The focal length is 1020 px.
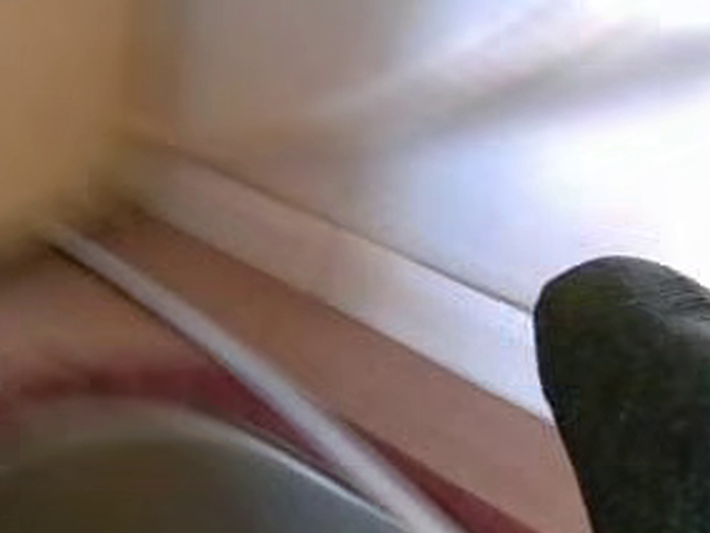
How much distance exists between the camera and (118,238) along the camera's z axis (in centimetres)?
42.6

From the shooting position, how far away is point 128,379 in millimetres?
361

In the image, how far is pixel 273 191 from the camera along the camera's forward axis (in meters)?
0.427

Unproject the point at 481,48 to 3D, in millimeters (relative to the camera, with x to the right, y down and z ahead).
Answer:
(43, -77, 364)

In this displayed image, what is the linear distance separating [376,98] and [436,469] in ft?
0.464

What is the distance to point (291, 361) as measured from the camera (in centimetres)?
38.0

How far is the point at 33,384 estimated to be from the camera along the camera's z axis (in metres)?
0.347

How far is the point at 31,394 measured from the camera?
34.7 centimetres

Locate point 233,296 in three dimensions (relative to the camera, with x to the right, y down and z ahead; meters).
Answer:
(-0.051, 0.012, 0.411)

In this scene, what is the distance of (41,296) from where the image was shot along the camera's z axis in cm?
37.5

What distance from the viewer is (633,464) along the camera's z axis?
0.086 meters

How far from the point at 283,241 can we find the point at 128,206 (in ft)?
0.265

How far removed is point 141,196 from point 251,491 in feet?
0.562

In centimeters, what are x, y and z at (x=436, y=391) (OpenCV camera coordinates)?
(2.9, 4.7, 38.9)

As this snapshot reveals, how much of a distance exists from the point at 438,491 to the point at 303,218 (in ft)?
0.445

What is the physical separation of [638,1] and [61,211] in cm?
24.5

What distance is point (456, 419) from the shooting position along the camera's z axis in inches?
14.81
